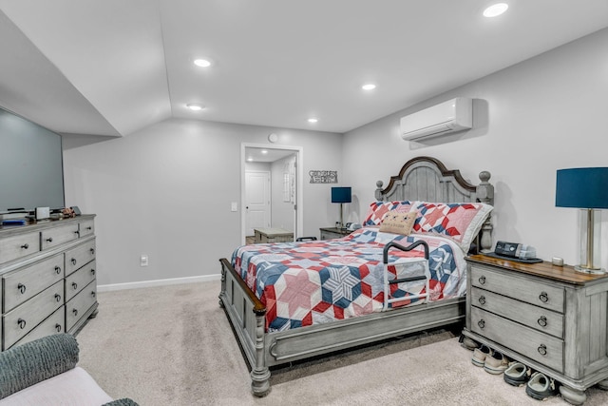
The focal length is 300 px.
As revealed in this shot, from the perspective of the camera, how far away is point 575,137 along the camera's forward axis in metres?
2.24

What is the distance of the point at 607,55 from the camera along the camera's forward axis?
2.08 meters

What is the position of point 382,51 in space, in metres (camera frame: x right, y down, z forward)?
(0.63, -1.21, 2.41)

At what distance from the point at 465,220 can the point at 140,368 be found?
291 centimetres

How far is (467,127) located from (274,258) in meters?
2.28

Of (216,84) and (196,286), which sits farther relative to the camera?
(196,286)

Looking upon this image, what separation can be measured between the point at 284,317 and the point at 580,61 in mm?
2828

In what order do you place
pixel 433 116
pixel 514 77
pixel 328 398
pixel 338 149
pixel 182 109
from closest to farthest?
pixel 328 398, pixel 514 77, pixel 433 116, pixel 182 109, pixel 338 149

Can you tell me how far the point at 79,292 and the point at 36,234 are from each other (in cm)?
96

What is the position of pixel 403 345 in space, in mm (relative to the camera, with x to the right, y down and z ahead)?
(823, 1181, 2492)

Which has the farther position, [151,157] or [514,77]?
[151,157]

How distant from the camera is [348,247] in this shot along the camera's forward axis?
10.1 feet

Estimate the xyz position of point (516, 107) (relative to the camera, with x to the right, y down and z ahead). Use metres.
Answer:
(1.85, -0.83, 2.62)

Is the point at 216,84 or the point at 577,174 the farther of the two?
the point at 216,84

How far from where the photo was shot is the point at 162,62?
8.43 feet

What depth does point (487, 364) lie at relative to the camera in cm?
213

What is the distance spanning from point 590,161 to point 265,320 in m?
2.55

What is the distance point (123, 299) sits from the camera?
3.66 m

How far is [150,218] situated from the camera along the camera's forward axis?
4.17 m

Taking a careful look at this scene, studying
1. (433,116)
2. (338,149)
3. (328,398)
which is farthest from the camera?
(338,149)

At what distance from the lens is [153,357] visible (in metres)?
2.32

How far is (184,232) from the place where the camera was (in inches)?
171

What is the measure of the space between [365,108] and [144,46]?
8.50ft
